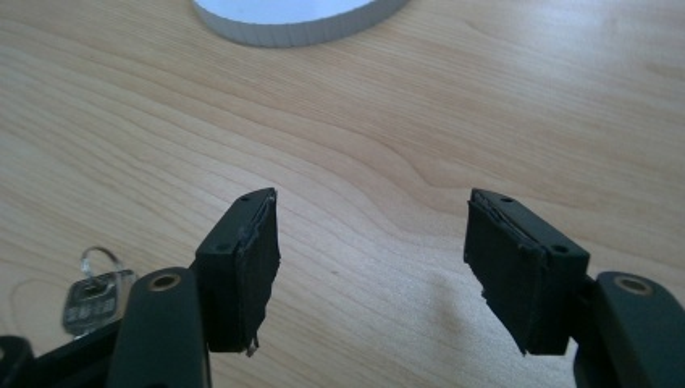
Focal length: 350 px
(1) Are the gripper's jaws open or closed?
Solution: The gripper's jaws are open.
(2) What's the distance to the surface at x=543, y=167 from the camera position? Measure in centimetres. Digits only.
Solution: 15.4
(3) Between the surface at x=367, y=120 and the key at x=96, y=295, which is further from where the shot was taken?
Solution: surface at x=367, y=120
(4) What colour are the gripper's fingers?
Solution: The gripper's fingers are black.
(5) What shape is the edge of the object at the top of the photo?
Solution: The visible edge of the object is curved, like part of a circle.
(6) Is it the case that the surface at x=516, y=185 is closer to the camera than the surface at x=120, y=80?
Solution: Yes.
